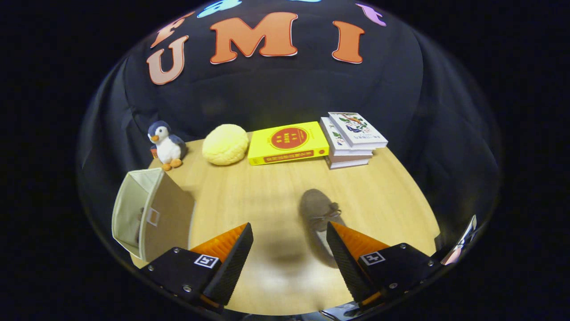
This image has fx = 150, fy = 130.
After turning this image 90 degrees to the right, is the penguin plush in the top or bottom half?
top
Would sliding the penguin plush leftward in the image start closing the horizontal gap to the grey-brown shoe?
no
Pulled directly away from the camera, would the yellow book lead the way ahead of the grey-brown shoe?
yes
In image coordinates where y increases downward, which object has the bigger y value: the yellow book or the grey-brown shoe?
the grey-brown shoe
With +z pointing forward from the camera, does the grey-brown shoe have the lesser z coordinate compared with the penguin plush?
yes
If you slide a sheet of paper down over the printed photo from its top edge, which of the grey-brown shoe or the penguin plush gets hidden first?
the penguin plush
